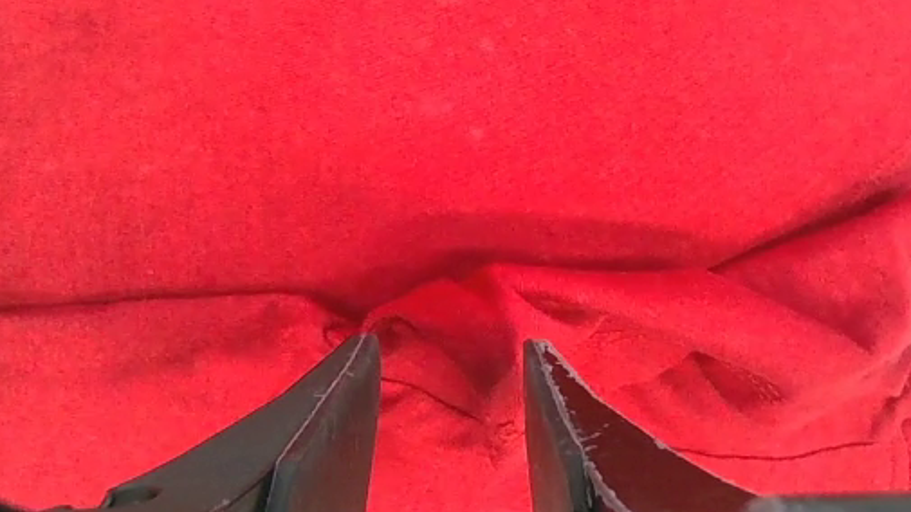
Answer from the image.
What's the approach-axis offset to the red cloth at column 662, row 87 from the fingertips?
That'd be 3.2 in.
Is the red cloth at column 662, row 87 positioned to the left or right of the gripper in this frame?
That's right.
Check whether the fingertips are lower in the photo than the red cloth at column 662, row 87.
Yes.
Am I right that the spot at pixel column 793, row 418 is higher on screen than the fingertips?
No.
